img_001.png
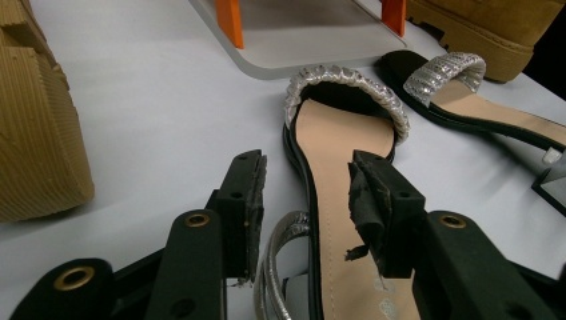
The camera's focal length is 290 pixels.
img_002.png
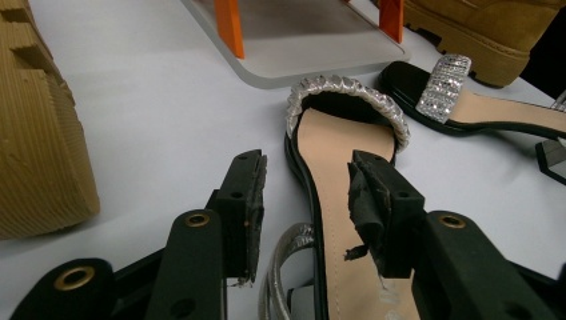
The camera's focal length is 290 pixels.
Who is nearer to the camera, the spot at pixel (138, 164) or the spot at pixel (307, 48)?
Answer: the spot at pixel (138, 164)
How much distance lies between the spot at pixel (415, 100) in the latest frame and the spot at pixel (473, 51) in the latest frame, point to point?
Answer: 183 millimetres
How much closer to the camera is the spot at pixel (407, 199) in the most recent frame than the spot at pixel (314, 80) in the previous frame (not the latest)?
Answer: 123 millimetres
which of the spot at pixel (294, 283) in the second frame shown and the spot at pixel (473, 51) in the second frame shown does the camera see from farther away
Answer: the spot at pixel (473, 51) in the second frame shown
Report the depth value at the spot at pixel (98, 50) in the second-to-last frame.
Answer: 214 millimetres
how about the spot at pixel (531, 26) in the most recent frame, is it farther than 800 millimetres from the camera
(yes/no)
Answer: no
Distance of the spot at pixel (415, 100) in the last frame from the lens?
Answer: 284 millimetres
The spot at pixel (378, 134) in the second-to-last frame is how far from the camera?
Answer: 221 millimetres
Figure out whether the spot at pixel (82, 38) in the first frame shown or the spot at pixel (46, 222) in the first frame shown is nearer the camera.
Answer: the spot at pixel (46, 222) in the first frame shown
